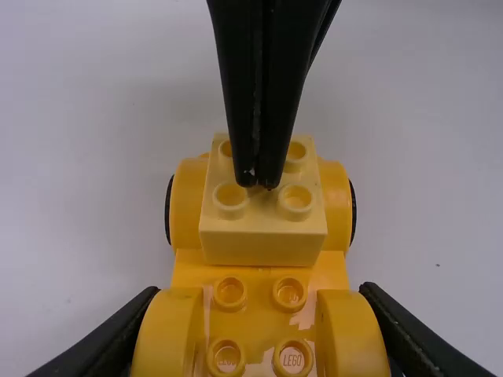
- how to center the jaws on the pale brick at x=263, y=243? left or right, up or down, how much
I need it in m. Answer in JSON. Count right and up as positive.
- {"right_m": 0.001, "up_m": 0.024}
